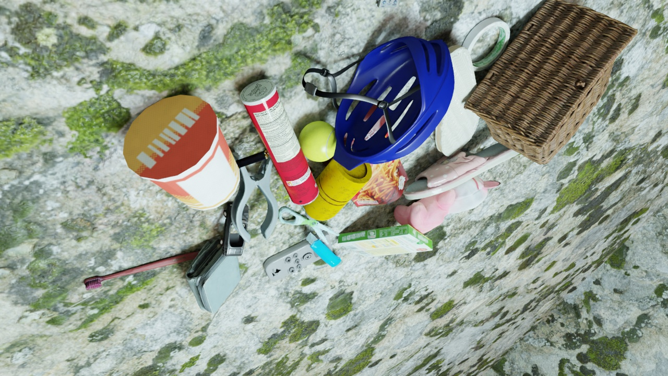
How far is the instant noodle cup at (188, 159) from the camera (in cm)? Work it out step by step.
Edge pixels: (123, 156), (234, 156)
Real size across the line of sight ≈ 14.9 cm
Size in the image = 234 - 123 = 111 px
Focal length ≈ 480 px
Depth = focal length · real size / size in the image = 480 · 14.9 / 111 = 64.4 cm
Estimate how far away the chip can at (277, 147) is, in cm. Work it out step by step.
Edge pixels: (253, 82), (312, 201)
Real size across the line of sight ≈ 20.3 cm
Size in the image = √((312 - 253)² + (201 - 82)²) = 133 px
Depth = focal length · real size / size in the image = 480 · 20.3 / 133 = 73.3 cm
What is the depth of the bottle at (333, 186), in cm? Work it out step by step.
Edge pixels: (367, 163), (314, 219)
Real size across the line of sight ≈ 13.5 cm
Size in the image = √((367 - 314)² + (219 - 163)²) = 77 px
Depth = focal length · real size / size in the image = 480 · 13.5 / 77 = 84.2 cm
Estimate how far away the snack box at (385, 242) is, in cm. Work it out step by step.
Edge pixels: (339, 245), (427, 237)
Real size across the line of sight ≈ 19.4 cm
Size in the image = √((427 - 339)² + (245 - 237)²) = 88 px
Depth = focal length · real size / size in the image = 480 · 19.4 / 88 = 105.8 cm
